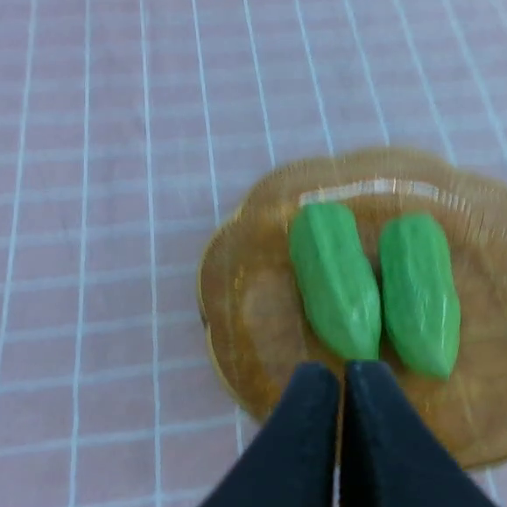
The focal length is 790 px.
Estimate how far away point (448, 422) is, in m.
0.45
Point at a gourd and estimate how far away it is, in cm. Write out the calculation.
Location: (335, 278)
Edge pixels: (299, 293), (373, 273)
Span in pixels = sqrt((373 - 299)^2 + (293 - 273)^2) = 77 px
Physical span ≈ 4.7 cm
Depth = focal length * physical span / span in pixels = 790 * 4.7 / 77 = 48.2 cm
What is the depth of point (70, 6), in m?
0.67
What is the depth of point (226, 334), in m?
0.46
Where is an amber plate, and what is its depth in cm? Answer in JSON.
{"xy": [491, 410], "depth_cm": 45.1}
